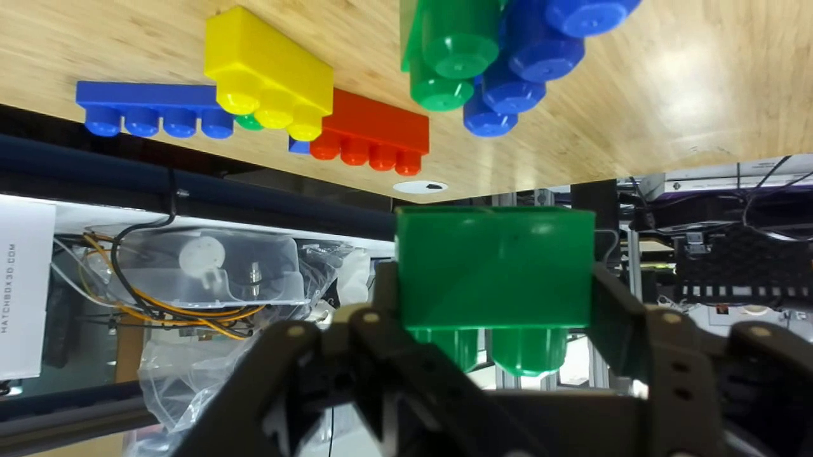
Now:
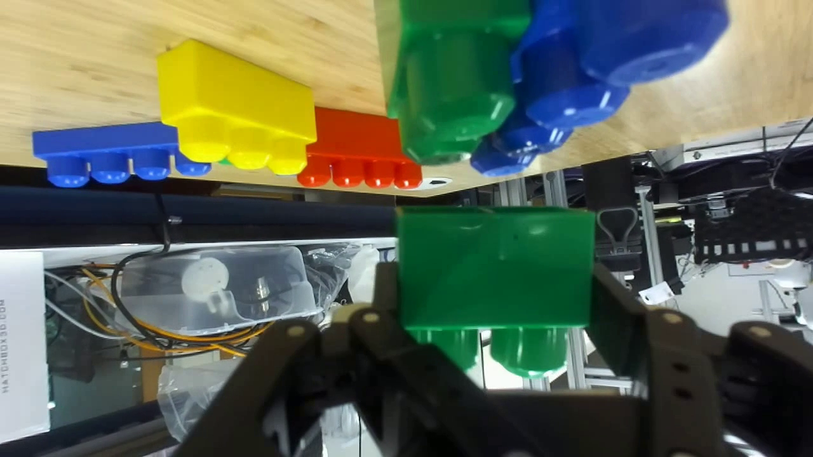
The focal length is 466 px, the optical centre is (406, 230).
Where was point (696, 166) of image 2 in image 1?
[676, 197]
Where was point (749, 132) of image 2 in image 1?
[725, 168]
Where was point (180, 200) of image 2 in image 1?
[189, 177]
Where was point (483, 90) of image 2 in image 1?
[473, 32]
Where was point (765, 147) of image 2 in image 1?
[738, 184]
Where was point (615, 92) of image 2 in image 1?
[573, 43]
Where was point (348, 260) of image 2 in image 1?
[340, 259]
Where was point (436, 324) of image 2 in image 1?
moved
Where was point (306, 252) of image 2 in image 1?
[301, 245]
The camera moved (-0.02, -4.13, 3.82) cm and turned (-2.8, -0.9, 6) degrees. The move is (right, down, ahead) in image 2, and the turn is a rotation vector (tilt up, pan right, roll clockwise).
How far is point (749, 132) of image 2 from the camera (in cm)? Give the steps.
In image 1: (725, 168)
Lens distortion: small
Corrected for the turn = (725, 168) rotated by (2.8, 0.9, -6) degrees = (729, 110)
Disparity in y = 110 - 132 = -22 px
Pixels from centre = 110 - 230 = -120 px
Depth = (focal length × move down - pixels from centre × move ahead) / disparity = (466 × (-4.13) - (-120) × 3.82) / (-22) = (-1924.58 - (-458.4)) / (-22) = -1466.18 / (-22) = 66.6 cm
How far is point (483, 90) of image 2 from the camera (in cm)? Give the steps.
In image 1: (473, 32)
Lens distortion: small
Corrected for the turn = (473, 32) rotated by (2.8, 0.9, -6) degrees = (459, -2)
Disparity in y = -2 - 90 = -92 px
Pixels from centre = -2 - 230 = -232 px
Depth = (focal length × move down - pixels from centre × move ahead) / disparity = (466 × (-4.13) - (-232) × 3.82) / (-92) = (-1924.58 - (-886.24)) / (-92) = -1038.34 / (-92) = 11.3 cm
